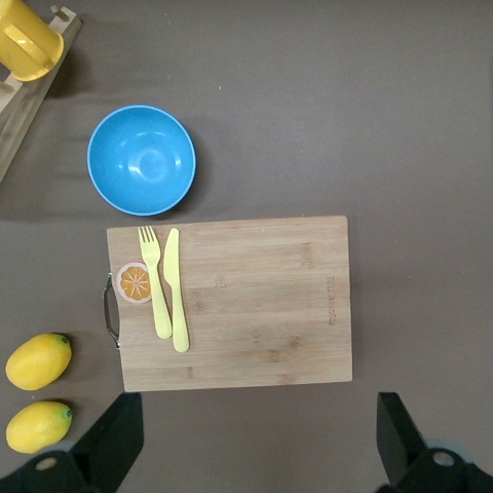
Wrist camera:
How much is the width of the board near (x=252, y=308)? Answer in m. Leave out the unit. 0.32
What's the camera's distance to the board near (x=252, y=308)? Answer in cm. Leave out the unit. 55
